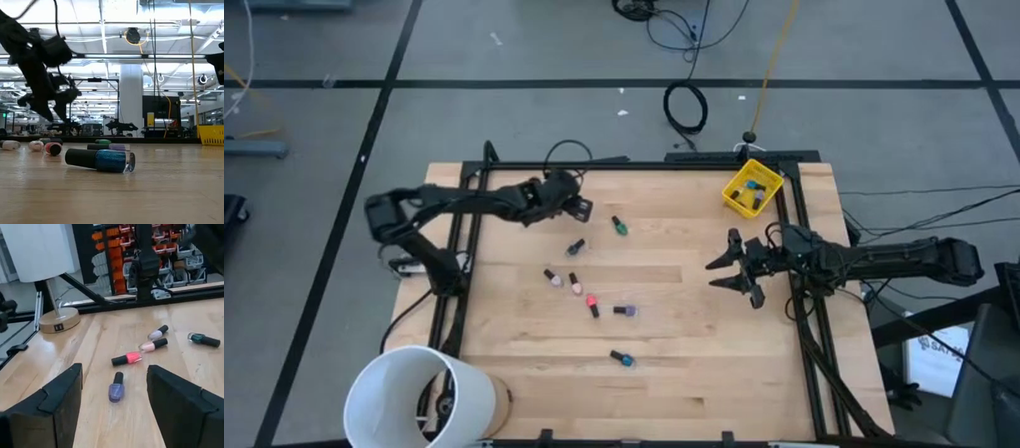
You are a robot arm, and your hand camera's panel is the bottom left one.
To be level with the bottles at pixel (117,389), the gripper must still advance 18.4 cm.
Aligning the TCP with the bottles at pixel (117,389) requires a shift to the right.
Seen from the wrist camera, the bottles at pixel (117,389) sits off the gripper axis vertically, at 14.0 cm down.
